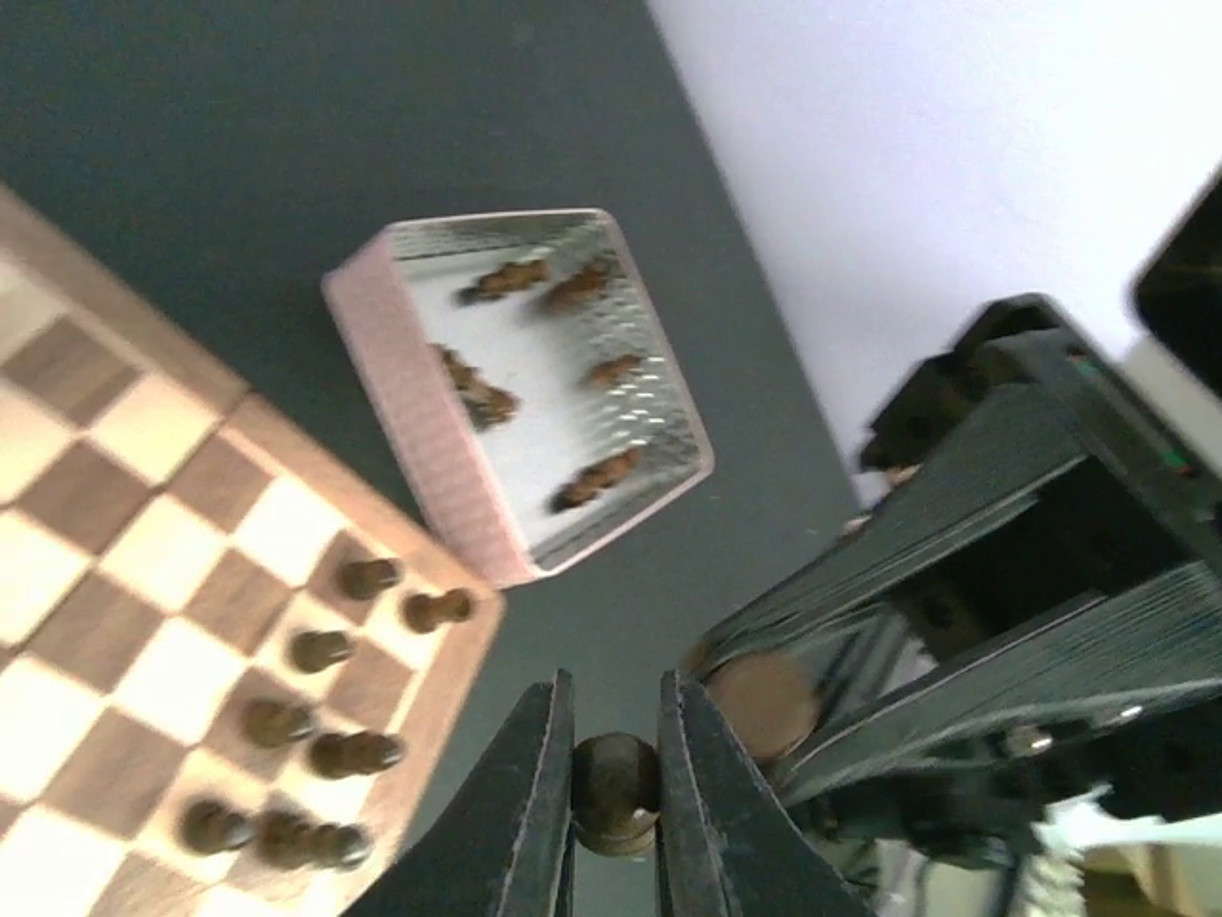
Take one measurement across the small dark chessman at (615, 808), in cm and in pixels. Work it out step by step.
True size ≈ 1.5 cm
Edges: (615, 732), (615, 856)
Size in pixels = 856 − 732 = 124 px
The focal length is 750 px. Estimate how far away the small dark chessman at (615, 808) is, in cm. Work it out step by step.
Depth = focal length × true size ÷ size in pixels = 750 × 1.5 ÷ 124 = 9.1 cm
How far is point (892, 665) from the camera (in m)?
0.67
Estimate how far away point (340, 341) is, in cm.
34.6
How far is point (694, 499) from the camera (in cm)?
52.2
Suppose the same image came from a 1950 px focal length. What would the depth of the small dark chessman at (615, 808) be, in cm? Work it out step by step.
Depth = focal length × true size ÷ size in pixels = 1950 × 1.5 ÷ 124 = 23.6 cm
